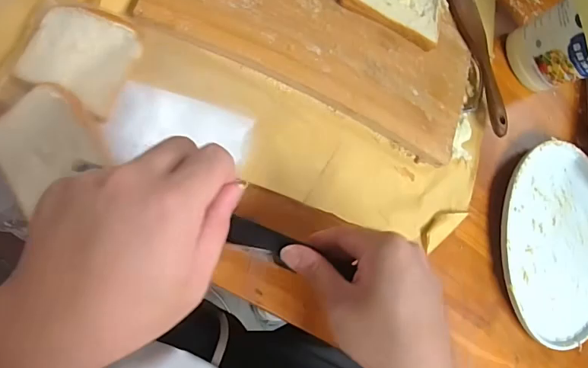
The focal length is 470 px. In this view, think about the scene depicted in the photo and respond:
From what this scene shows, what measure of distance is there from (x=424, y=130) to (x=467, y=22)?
6.05 inches

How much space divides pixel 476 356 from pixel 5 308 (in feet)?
1.449

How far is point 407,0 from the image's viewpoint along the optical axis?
0.458 m

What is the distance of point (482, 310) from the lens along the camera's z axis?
45.9 cm

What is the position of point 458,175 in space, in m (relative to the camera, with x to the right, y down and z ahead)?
(0.175, -0.016, 0.472)

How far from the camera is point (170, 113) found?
38.6 centimetres

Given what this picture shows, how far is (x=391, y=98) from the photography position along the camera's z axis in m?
0.438

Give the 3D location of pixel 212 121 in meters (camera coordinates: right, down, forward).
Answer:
(-0.067, -0.053, 0.394)

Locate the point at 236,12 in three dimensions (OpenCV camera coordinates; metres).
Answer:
(-0.043, -0.157, 0.409)

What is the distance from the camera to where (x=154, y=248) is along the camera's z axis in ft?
0.646

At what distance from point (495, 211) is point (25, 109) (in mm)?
466

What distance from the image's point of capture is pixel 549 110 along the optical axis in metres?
0.538

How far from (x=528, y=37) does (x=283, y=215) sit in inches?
14.75

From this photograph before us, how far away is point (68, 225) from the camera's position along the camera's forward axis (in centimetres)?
20.1

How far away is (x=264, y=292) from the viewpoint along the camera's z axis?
15.48 inches

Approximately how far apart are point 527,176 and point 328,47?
26.1cm

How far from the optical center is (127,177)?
20.6cm
